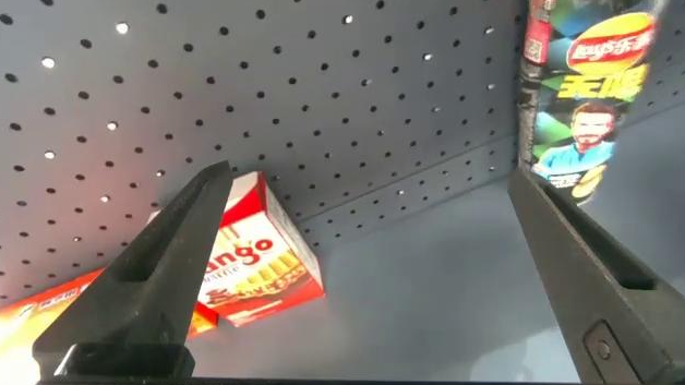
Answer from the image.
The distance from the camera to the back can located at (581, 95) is 26.2 centimetres.
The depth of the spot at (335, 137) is 30.1 centimetres.
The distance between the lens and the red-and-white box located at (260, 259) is 29.2 centimetres.
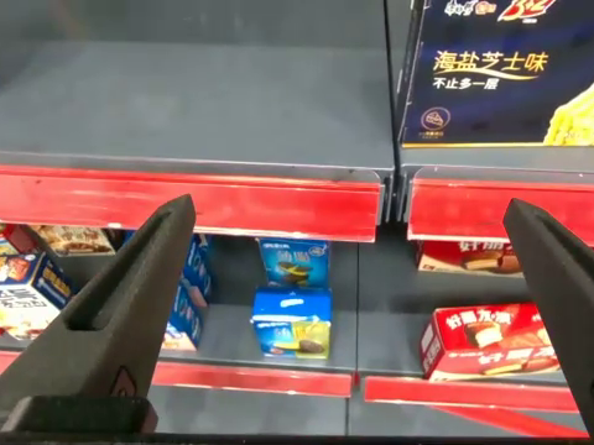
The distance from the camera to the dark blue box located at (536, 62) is 20.8 centimetres.
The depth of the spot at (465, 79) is 22.2 centimetres.
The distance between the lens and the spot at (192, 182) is 26.8 centimetres.
